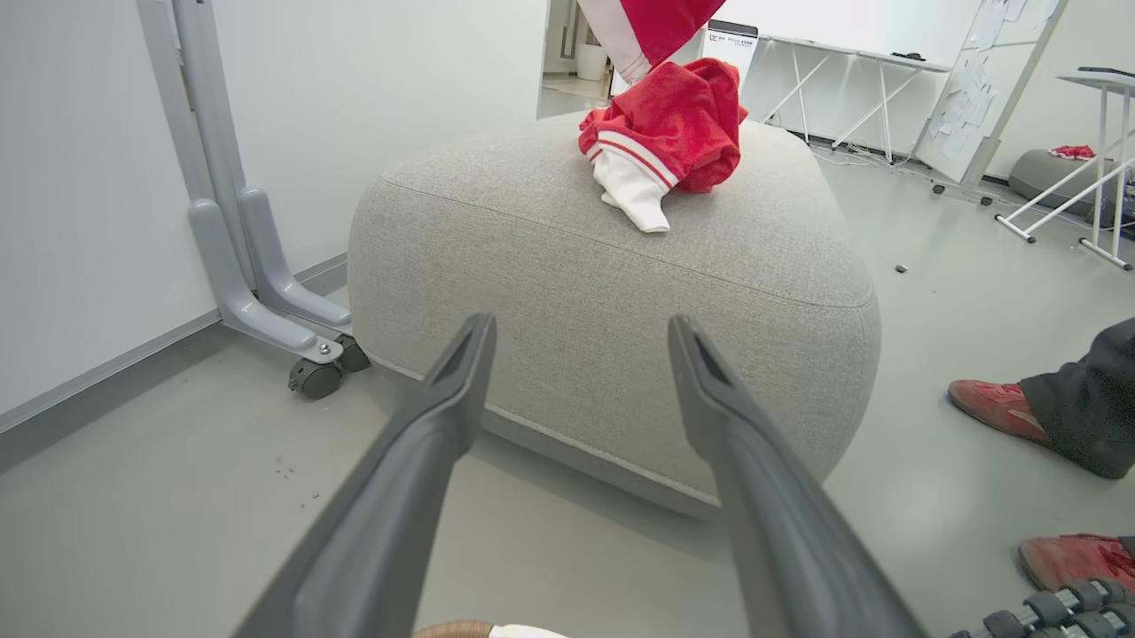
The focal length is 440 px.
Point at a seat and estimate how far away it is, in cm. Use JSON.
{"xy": [622, 291], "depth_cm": 36.8}
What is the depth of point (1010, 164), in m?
2.742
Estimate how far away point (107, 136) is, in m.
0.432
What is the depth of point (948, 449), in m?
0.676
